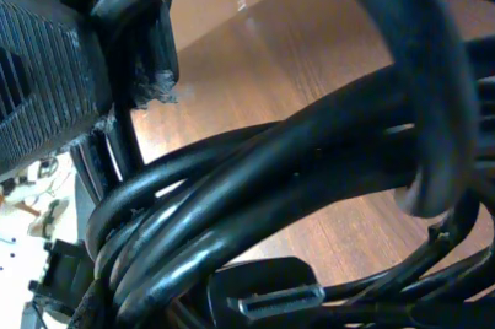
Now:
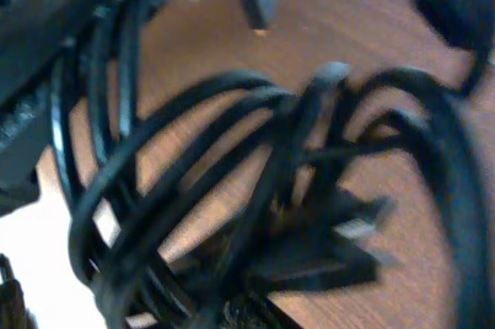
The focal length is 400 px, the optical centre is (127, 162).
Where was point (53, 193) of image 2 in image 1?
hidden
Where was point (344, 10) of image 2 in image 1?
out of view
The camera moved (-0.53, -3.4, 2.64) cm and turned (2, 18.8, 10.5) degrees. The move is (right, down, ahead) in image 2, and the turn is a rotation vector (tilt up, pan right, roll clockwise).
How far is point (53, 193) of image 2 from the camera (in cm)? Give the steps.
Match in image 1: hidden, so can't triangulate
Depth ~ 65.4 cm
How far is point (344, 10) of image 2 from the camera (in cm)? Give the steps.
Match in image 1: out of view, so can't triangulate
Depth ~ 57.0 cm
